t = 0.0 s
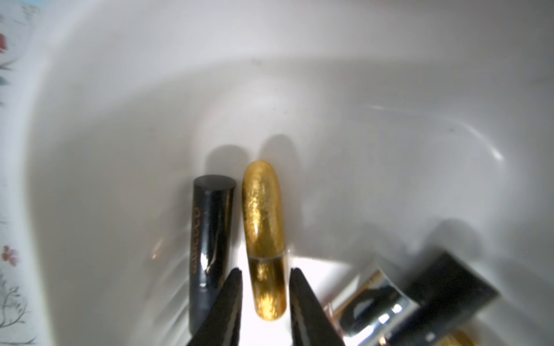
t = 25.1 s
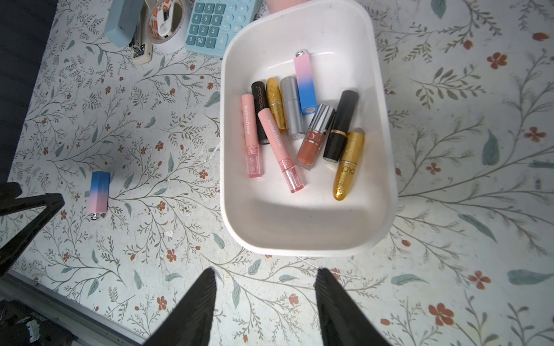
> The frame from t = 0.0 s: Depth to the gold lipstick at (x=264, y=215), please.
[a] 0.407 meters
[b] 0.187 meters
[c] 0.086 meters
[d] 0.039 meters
[c] 0.086 meters
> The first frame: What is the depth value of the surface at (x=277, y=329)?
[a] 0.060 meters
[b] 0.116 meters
[b] 0.116 meters
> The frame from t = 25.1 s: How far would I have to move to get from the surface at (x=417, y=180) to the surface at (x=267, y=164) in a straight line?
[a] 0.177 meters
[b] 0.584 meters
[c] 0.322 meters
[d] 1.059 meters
[a] 0.177 meters
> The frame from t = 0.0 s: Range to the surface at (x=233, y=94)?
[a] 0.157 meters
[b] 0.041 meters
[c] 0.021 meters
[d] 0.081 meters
[d] 0.081 meters
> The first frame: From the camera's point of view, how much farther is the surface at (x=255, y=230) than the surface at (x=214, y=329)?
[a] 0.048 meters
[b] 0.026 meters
[b] 0.026 meters
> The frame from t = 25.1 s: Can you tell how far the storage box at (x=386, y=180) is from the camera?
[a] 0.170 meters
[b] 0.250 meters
[a] 0.170 meters
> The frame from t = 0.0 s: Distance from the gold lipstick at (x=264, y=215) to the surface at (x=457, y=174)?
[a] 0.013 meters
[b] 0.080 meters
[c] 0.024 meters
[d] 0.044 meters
[b] 0.080 meters
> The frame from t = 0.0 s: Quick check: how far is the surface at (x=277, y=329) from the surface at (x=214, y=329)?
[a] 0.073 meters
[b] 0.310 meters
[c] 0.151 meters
[a] 0.073 meters
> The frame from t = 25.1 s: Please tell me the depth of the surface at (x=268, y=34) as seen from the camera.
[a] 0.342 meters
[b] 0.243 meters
[b] 0.243 meters
